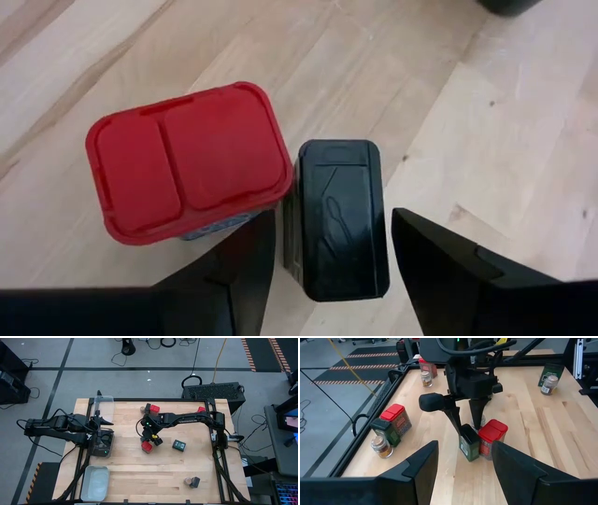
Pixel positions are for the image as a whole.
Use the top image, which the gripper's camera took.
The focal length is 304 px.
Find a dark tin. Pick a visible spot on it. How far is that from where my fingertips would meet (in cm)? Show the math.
Where the fingertips would meet: pixel (330, 221), depth ≈ 10.9 cm
Dark tin: pixel (337, 216), depth ≈ 10.6 cm
Ahead = object depth - fingertip depth = 10.6 - 10.9 = -0.3 cm
Right of the fingertips ≈ 0.2 cm
Down from the fingertips ≈ -0.2 cm
Total distance = √(ahead² + right² + down²) = √((-0.3)² + 0.2² + (-0.2)²) = 0.4 cm
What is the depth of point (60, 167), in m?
0.172
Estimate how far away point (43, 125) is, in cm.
17.5
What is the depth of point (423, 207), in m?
0.199
